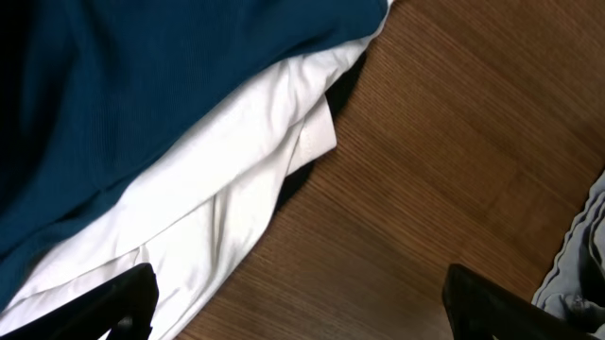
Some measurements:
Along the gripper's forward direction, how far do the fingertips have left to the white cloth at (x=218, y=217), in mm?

Roughly 74 mm.

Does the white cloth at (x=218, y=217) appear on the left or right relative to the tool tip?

Left.

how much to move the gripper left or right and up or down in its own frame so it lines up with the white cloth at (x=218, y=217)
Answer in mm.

47 mm left, 29 mm down.

